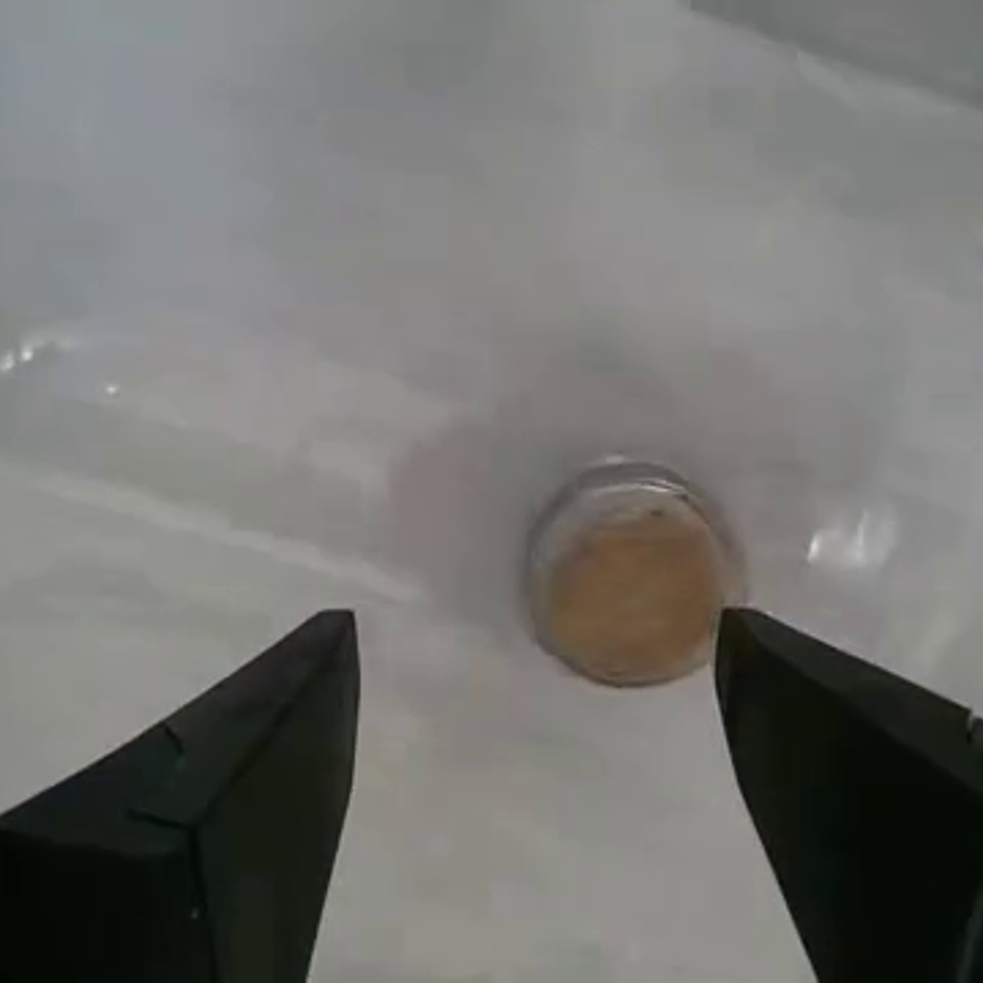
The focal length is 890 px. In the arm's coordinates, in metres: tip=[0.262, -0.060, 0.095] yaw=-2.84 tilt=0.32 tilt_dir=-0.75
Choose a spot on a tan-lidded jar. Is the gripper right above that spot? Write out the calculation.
Tan-lidded jar: pixel (632, 585)
Spot straight below the gripper: (568, 573)
Gap right in the picture ≈ 0.011 m
Gap up in the picture ≈ -0.001 m
Picture right, in the arm's axes = (cos(yaw), sin(yaw)) = (cos(-2.84), sin(-2.84)) = (-0.955, -0.297)
Picture up, in the arm's axes = (-sin(yaw), cos(yaw)) = (0.297, -0.955)
Move = gap right · picture right + gap up · picture up = 0.011 · (-0.955, -0.297) + (-0.001) · (0.297, -0.955) = (-0.011, -0.002) m
New position = tip + move = (0.262, -0.060) + (-0.011, -0.002) = (0.251, -0.062) m
Length of the move = √((-0.011)² + (-0.002)²) = 0.011 m
Lined up (within 0.02 m)? 0.011 < 0.02, so yes
